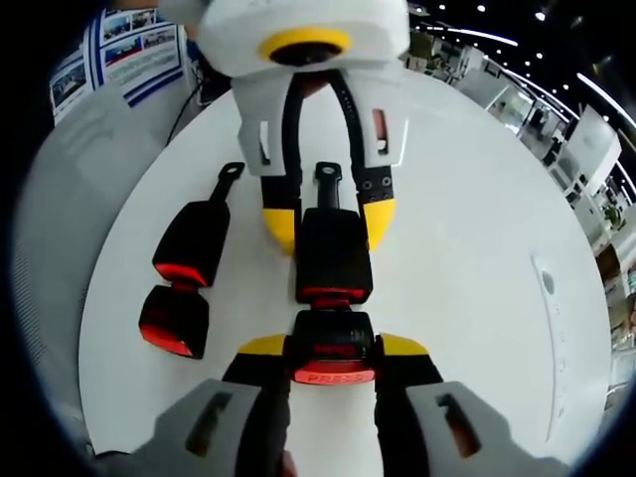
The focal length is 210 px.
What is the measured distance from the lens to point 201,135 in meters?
0.28

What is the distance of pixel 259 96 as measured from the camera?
3.55 inches

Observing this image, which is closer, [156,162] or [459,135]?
[156,162]

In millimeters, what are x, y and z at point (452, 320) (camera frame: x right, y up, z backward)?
(106, -65, -144)

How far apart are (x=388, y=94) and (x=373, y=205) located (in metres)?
0.07

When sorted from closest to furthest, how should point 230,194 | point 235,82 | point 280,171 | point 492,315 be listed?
point 235,82 < point 280,171 < point 492,315 < point 230,194

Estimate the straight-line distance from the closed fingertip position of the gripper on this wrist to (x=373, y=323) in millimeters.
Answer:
35

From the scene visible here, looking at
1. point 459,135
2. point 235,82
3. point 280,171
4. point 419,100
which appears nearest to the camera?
point 235,82

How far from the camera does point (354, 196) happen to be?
0.689 ft

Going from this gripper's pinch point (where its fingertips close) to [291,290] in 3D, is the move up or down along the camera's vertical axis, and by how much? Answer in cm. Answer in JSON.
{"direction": "up", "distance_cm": 2.6}

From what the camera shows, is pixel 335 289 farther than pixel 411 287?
No

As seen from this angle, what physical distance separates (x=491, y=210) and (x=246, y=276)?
315 mm

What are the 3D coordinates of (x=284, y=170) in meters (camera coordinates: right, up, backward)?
(-0.025, 0.043, -0.120)

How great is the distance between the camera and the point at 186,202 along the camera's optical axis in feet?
0.63

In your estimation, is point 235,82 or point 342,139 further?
point 342,139

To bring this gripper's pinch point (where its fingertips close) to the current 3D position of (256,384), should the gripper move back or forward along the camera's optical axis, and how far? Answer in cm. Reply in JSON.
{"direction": "back", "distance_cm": 6.4}

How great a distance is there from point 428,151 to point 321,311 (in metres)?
0.30

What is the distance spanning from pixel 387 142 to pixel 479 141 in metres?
0.49

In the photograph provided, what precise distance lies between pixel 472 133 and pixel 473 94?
3.698 feet

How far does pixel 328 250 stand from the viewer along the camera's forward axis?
14.3 cm

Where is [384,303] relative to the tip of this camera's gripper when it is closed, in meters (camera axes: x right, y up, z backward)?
(0.040, 0.016, -0.025)

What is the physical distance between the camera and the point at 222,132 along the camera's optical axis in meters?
0.28

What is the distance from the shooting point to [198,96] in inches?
48.01

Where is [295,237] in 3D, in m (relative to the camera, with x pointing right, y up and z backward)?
(-0.022, 0.004, -0.150)

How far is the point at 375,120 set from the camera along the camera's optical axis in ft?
0.33

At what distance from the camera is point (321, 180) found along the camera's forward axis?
0.677ft
